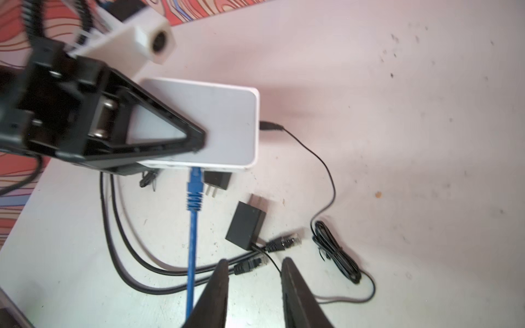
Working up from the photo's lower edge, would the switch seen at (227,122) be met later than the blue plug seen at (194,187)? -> yes
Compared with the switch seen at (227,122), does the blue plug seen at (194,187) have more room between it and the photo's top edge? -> yes
